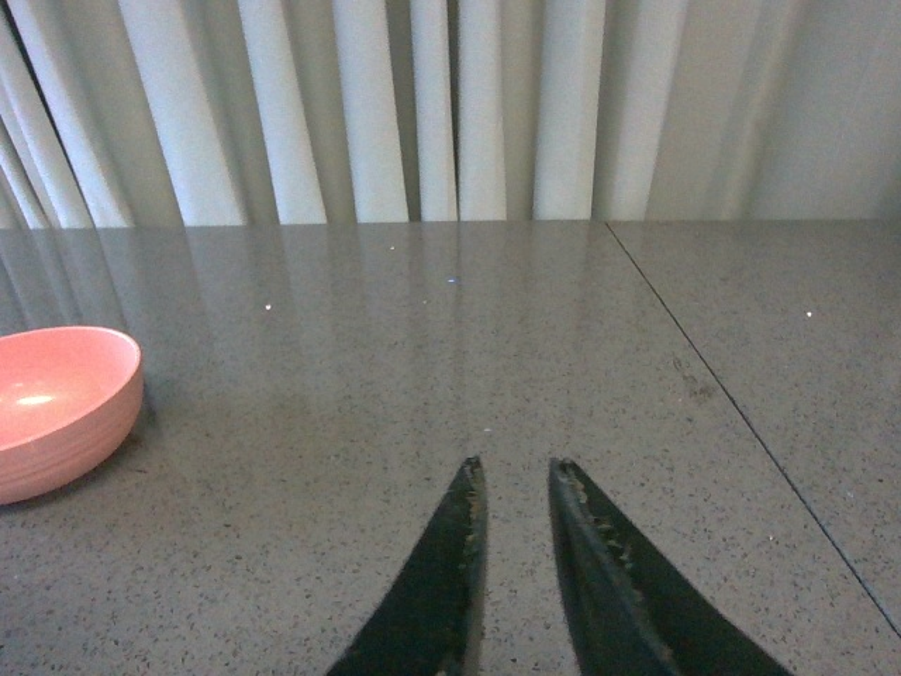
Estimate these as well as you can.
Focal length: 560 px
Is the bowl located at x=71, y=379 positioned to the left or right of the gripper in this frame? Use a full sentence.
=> To line up with the bowl located at x=71, y=379, the gripper must shift left.
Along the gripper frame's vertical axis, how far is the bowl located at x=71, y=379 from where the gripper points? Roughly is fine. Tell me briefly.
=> You'd move 14 cm down.
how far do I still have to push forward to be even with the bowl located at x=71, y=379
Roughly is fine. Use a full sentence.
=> The gripper's remaining advance to be level with the bowl located at x=71, y=379 is 24 cm.
